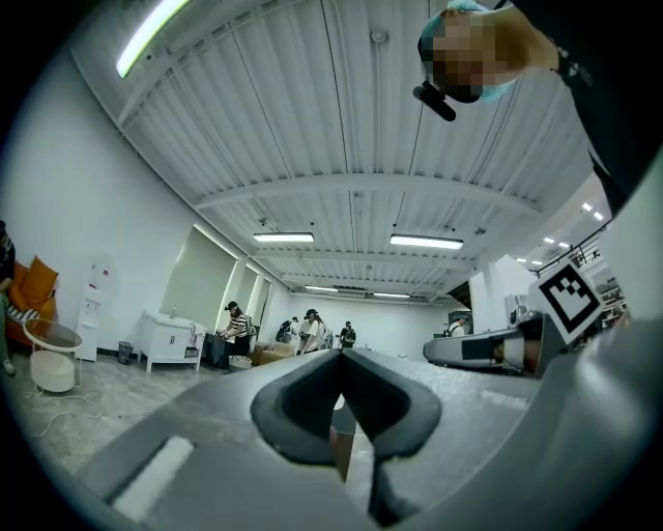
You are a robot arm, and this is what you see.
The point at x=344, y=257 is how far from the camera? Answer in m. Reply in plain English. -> It's roughly 3.31m from the lens.
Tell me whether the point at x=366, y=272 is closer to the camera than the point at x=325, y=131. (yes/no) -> No.
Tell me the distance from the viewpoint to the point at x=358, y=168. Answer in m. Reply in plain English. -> 1.56m or so.
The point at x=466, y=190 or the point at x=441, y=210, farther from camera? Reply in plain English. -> The point at x=441, y=210 is farther.
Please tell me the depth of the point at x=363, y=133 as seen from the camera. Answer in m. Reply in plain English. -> 1.19m or so.
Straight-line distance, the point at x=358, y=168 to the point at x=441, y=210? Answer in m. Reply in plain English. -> Straight line: 1.31m.
